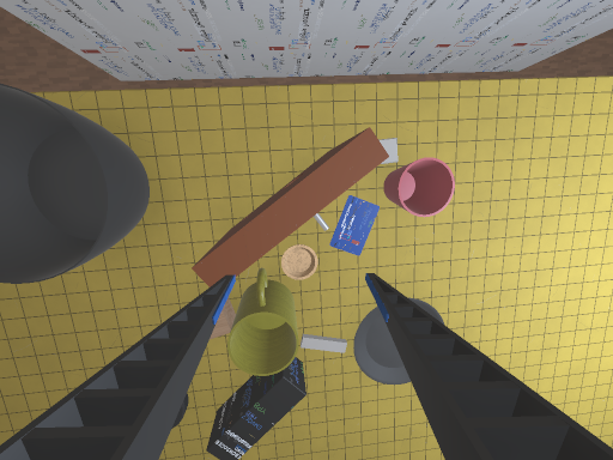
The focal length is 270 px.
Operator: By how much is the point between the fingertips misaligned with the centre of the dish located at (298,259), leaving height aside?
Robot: around 7.2 centimeters
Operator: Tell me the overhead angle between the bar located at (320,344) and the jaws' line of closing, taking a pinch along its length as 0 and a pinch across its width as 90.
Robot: around 11°
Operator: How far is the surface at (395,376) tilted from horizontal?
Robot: around 26°
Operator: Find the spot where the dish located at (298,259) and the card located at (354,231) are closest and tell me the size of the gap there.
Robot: around 2.8 centimeters
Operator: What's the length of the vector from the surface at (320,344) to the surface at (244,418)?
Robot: around 15.1 centimeters
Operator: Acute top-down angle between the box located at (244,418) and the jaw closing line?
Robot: around 45°
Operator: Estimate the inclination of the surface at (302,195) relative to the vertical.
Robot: around 90°
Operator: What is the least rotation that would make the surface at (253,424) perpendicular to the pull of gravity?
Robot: around 0°
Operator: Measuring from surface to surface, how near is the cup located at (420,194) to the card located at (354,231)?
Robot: around 1.8 centimeters
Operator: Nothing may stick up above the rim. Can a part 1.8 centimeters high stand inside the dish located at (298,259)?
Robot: no
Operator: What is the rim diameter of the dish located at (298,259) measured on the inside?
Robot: around 4.8 centimeters
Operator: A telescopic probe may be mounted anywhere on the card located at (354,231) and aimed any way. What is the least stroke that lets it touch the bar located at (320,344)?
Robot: around 14.9 centimeters
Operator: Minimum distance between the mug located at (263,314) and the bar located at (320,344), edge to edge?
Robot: around 3.5 centimeters
